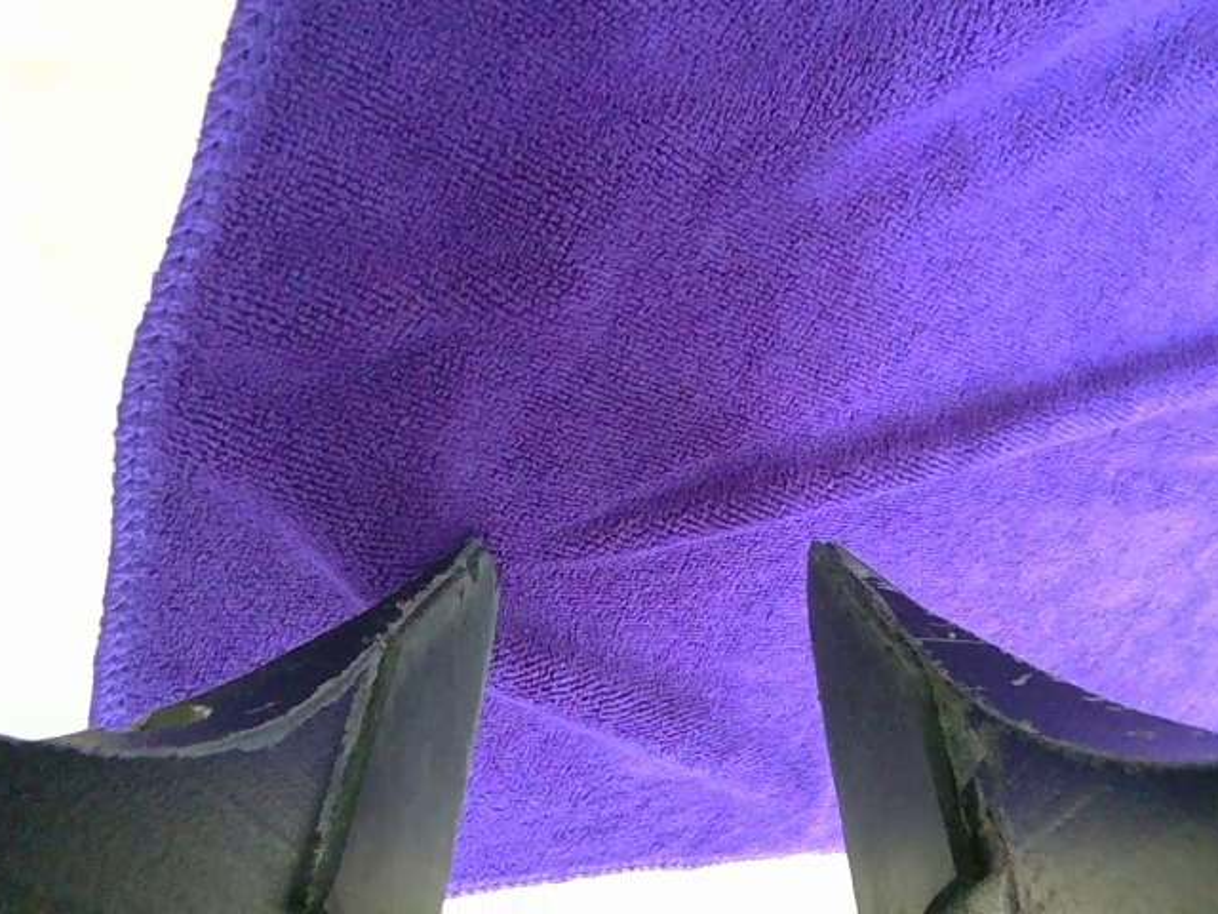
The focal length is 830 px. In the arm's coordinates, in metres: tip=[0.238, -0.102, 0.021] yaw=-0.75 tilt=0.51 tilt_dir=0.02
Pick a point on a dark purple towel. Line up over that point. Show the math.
Dark purple towel: at (665, 286)
Where the gripper would land: (626, 531)
Gap right in the image ≈ 0.007 m
Gap up in the image ≈ 0.048 m
Image right, in the arm's axes = (cos(yaw), sin(yaw)) = (cos(-0.75), sin(-0.75)) = (0.732, -0.682)
Image up, in the arm's axes = (-sin(yaw), cos(yaw)) = (0.682, 0.732)
Move = gap right * image right + gap up * image up = 0.007 * (0.732, -0.682) + 0.048 * (0.682, 0.732) = (0.038, 0.030) m
Target = tip + move = (0.238, -0.102) + (0.038, 0.030) = (0.276, -0.072) m
Distance to move = sqrt(0.038^2 + 0.030^2) = 0.048 m
Lined up already (within 0.02 m)? 0.048 >= 0.02, so no
